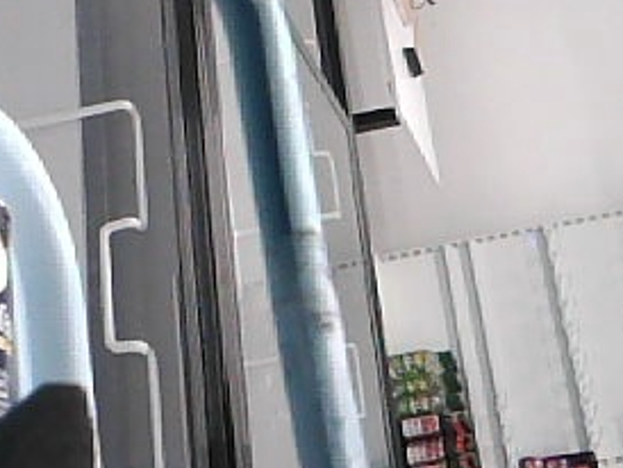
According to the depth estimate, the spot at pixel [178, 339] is 947 mm from the camera.
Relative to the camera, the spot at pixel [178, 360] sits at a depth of 937 mm.
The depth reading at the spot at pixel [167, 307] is 951 mm.
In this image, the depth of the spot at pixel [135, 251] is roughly 953 mm.
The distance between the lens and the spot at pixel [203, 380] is 964 mm.
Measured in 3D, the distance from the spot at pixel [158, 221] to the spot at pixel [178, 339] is 107 mm.
